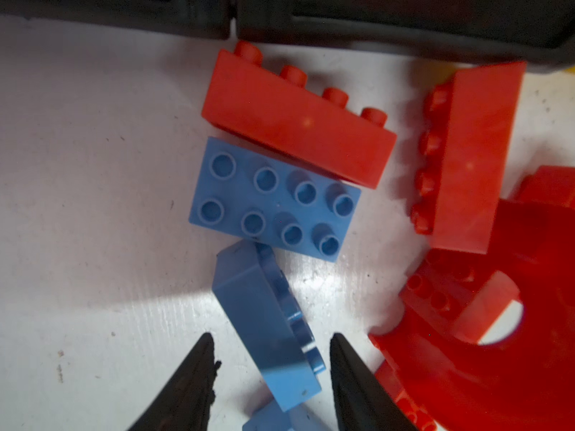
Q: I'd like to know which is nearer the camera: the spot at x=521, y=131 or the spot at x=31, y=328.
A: The spot at x=31, y=328.
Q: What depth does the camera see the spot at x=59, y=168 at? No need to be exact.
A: 4 in.
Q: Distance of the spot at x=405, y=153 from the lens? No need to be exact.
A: 5 in.
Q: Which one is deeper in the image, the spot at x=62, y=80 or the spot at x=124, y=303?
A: The spot at x=124, y=303.
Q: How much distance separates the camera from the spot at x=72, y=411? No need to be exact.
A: 5 in.
